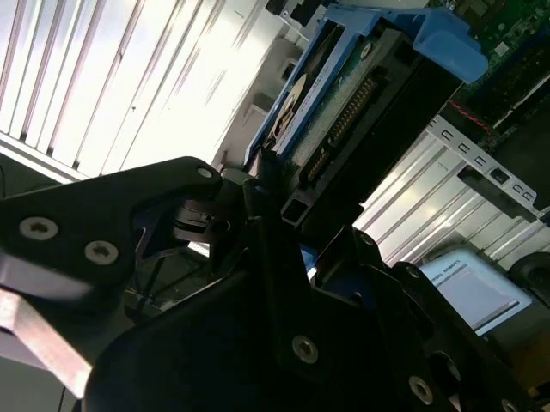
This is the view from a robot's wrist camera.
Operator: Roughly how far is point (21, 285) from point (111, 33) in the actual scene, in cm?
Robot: Roughly 45.6 centimetres
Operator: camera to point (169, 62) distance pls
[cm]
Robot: Roughly 44.0 centimetres
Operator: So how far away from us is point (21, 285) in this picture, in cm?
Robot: Roughly 6.2 centimetres
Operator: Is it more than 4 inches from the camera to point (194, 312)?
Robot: No
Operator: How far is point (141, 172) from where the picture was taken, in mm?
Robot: Roughly 95 millimetres
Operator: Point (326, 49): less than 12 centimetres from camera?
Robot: No
